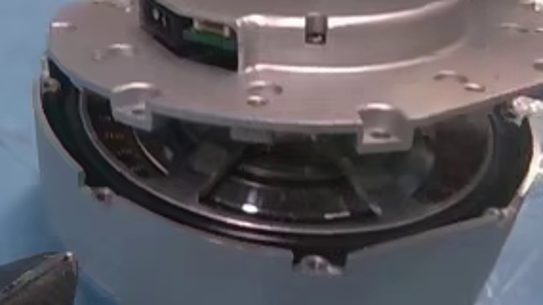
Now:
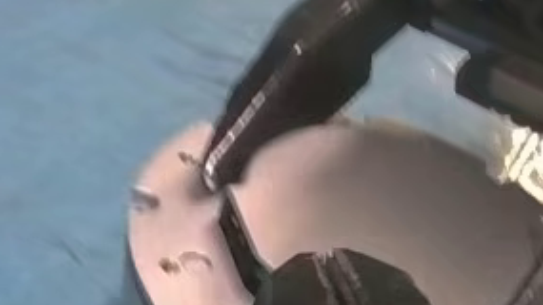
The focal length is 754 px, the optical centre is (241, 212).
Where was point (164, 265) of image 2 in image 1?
moved
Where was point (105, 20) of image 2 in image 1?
out of view
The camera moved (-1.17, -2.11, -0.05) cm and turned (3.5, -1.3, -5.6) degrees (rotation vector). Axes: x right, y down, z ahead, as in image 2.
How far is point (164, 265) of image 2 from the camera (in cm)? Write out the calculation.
Same point in image 1: it moved, so can't triangulate
Depth by eye ~ 13.0 cm
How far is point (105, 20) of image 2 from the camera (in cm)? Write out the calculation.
Same point in image 1: out of view, so can't triangulate
Depth by eye ~ 28.0 cm
